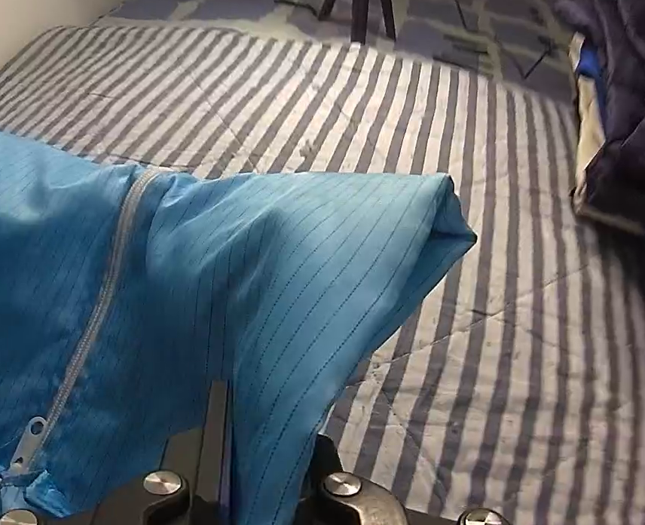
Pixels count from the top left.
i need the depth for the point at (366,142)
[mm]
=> Close to 413 millimeters.
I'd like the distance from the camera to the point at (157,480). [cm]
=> The depth is 7.6 centimeters.
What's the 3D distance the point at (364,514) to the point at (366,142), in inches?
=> Around 14.8 inches.
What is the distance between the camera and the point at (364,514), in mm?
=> It's roughly 71 millimeters from the lens.
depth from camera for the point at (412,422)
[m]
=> The point at (412,422) sits about 0.251 meters away.
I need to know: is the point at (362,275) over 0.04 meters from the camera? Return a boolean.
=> True
